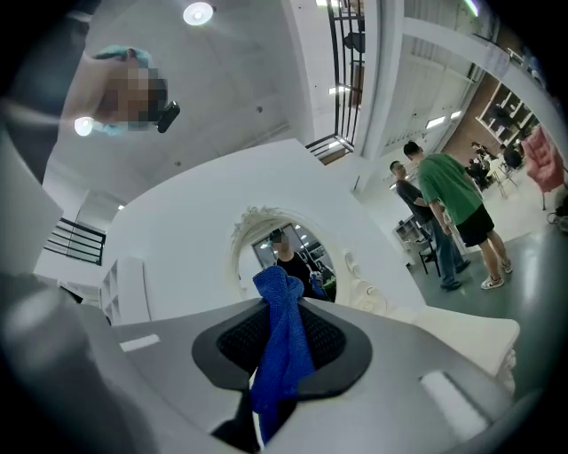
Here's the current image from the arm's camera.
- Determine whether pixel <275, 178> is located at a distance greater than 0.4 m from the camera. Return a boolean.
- True
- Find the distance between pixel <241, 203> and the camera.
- Around 0.777 m.
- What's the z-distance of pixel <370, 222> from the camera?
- Around 0.570 m.
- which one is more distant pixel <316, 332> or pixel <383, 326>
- Pixel <316, 332>.
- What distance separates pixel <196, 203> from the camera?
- Around 0.894 m.
